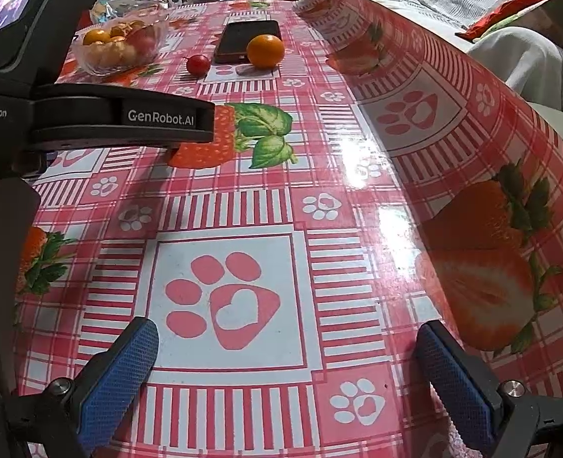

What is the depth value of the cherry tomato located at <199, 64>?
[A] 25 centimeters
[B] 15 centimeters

A

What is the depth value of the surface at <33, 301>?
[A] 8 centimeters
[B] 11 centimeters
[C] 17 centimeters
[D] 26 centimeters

B

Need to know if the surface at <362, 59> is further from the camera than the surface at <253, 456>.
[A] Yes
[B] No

A

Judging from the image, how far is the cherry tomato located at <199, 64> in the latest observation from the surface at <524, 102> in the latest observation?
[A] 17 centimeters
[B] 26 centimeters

B

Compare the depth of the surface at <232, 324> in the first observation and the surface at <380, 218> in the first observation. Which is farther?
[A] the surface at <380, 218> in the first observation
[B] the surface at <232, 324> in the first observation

A

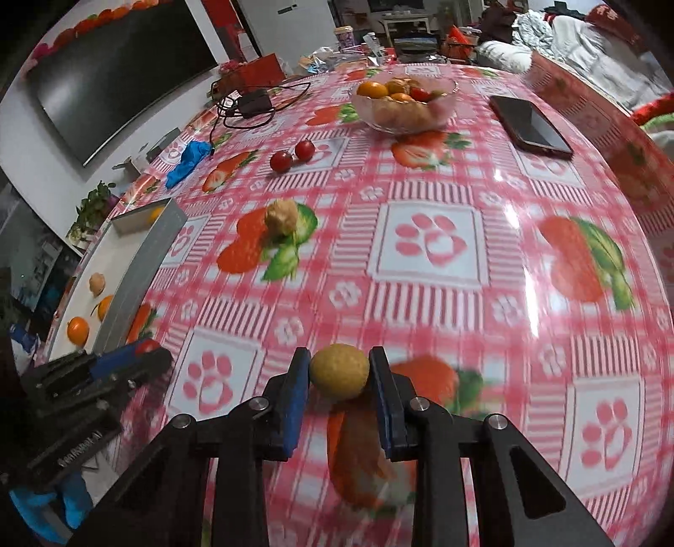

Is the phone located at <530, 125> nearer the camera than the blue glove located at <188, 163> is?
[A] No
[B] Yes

B

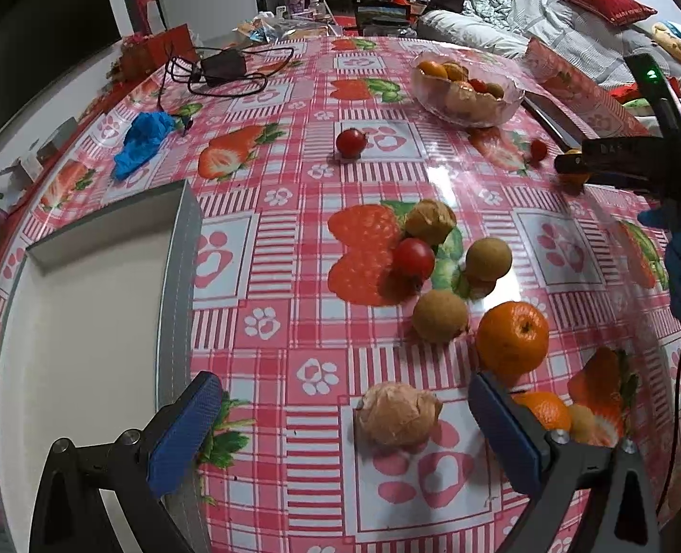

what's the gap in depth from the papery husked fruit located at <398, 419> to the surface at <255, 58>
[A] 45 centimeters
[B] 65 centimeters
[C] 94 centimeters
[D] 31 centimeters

D

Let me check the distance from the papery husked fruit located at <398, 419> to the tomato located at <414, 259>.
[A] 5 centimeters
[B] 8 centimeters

B

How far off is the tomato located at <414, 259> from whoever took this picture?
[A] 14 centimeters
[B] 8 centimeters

A

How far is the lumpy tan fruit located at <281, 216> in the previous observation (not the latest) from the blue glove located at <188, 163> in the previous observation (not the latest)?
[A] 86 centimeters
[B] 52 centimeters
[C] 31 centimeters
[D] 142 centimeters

C

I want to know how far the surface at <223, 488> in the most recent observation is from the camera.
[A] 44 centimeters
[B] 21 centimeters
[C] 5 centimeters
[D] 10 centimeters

D

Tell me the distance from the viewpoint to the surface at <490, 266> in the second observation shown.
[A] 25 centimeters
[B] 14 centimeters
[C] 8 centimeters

B

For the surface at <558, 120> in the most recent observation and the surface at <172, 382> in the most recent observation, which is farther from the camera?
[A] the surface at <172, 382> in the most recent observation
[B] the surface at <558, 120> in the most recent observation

B

